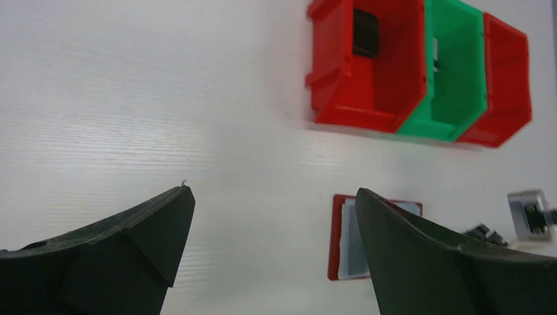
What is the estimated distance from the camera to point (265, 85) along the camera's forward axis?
0.324 metres

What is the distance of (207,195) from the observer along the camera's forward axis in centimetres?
28.7

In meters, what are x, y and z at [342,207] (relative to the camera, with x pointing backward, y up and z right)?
(-0.354, -0.058, 0.075)

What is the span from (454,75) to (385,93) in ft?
0.434

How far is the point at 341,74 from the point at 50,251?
265mm

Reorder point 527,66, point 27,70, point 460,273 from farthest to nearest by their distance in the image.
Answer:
point 527,66 > point 27,70 > point 460,273

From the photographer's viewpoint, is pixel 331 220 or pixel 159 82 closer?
pixel 159 82

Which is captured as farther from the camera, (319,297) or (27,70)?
(319,297)

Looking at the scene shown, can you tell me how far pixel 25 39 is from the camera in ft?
0.757

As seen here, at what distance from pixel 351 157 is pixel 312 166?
2.40 inches

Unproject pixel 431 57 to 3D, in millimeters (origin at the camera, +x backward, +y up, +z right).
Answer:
(-335, 123, 177)

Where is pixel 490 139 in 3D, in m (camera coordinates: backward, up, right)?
(-0.454, 0.034, 0.336)

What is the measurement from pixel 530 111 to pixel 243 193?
1.497 ft

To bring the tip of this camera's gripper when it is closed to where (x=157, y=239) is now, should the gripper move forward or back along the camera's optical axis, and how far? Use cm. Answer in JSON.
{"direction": "back", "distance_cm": 4.0}

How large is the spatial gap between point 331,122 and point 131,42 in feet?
0.717

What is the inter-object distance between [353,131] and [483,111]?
17.9cm

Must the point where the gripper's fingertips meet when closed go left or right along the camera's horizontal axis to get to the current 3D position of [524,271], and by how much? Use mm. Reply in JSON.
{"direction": "right", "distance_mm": 43}

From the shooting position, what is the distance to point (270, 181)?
12.53 inches

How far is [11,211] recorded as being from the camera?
8.64 inches

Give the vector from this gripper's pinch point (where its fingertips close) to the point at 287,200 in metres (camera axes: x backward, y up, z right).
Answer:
(-0.176, -0.029, 0.010)

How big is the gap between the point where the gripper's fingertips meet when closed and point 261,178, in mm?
165

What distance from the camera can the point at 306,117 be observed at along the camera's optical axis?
34.5cm

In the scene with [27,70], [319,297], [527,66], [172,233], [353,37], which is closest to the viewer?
[172,233]

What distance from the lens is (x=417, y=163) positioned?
42.6 centimetres

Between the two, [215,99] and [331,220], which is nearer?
[215,99]

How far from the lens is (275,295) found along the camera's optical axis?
31.2 cm

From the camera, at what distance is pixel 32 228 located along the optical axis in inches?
8.83
